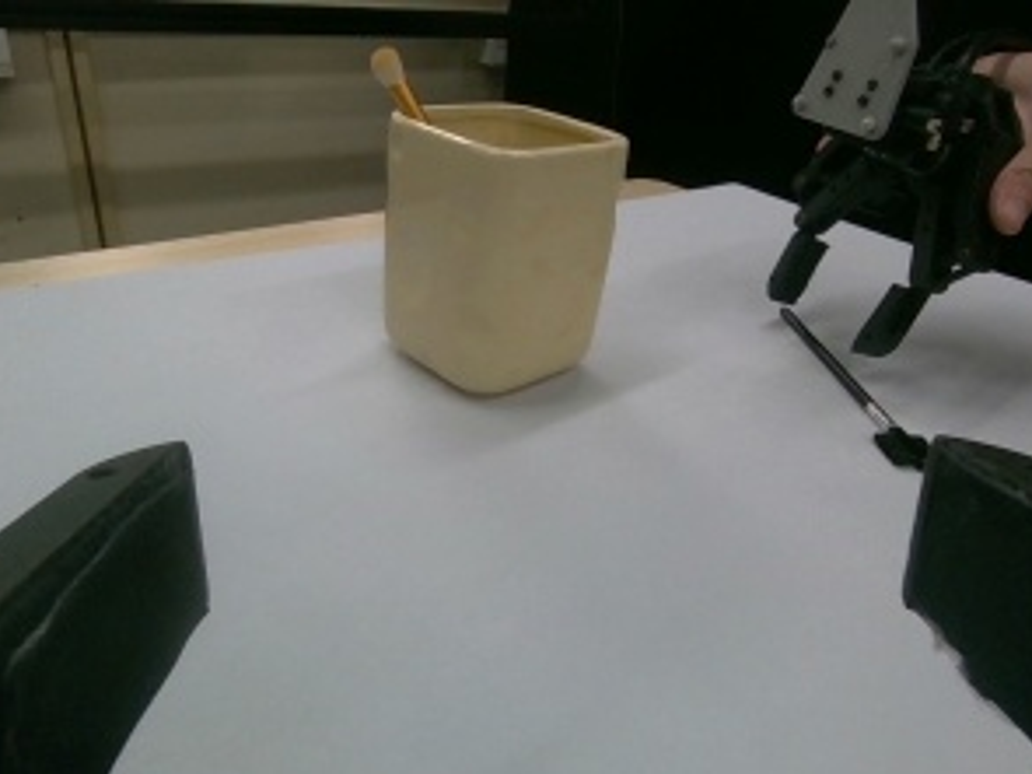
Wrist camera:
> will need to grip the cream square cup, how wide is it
approximately 9.9 cm
